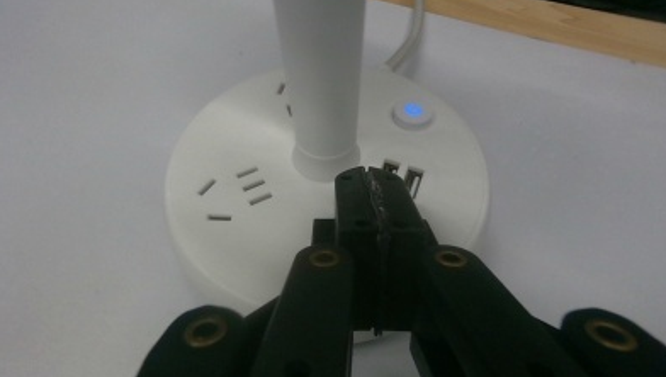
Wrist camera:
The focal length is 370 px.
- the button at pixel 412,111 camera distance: 15cm
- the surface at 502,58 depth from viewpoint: 22cm
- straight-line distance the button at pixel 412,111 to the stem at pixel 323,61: 6cm
